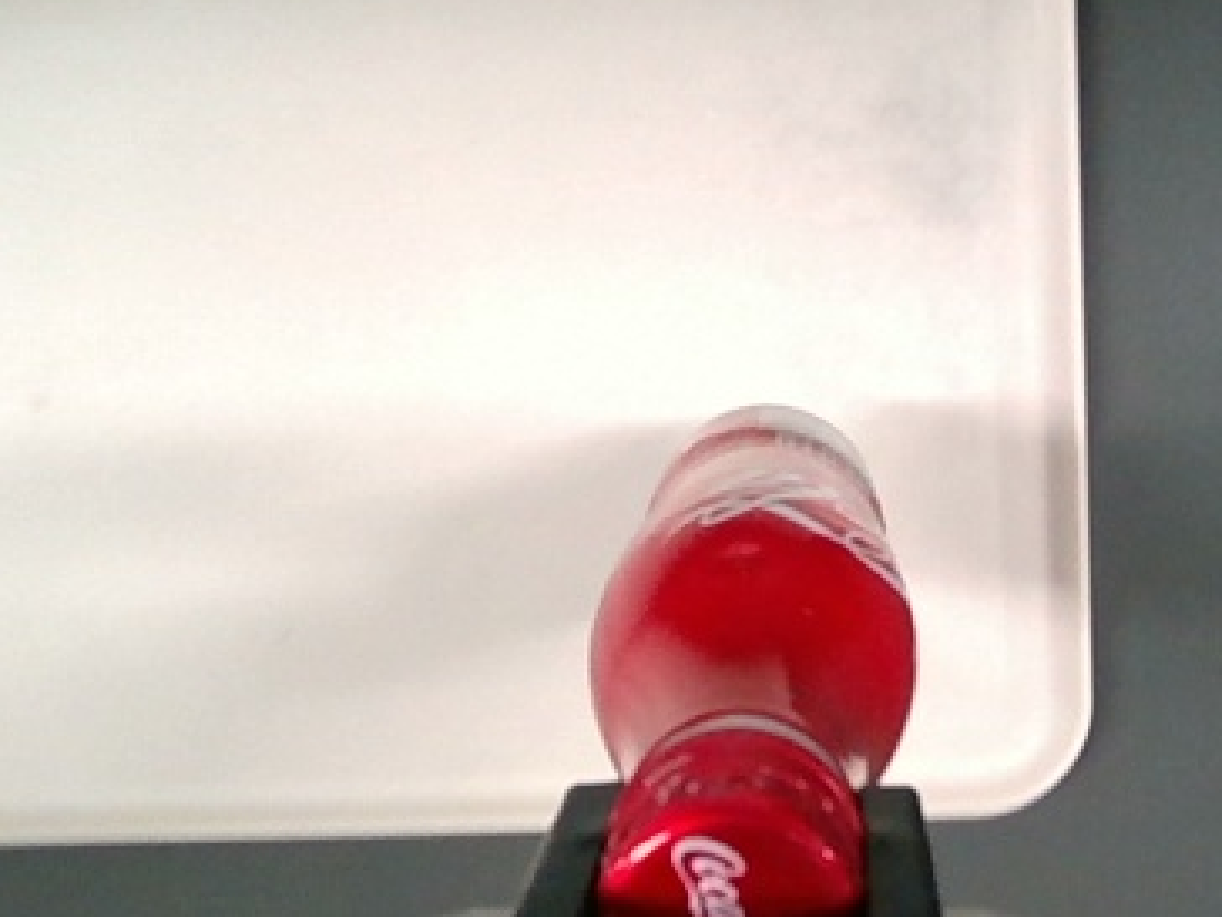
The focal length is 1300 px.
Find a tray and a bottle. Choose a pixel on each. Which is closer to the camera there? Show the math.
Tray: pixel (260, 297), depth: about 36.9 cm
Bottle: pixel (750, 633), depth: about 17.8 cm
Compare the depths: 17.8 < 36.9
Answer: bottle
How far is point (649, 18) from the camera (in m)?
0.352
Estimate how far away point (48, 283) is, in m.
0.371
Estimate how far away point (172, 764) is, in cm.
39.7
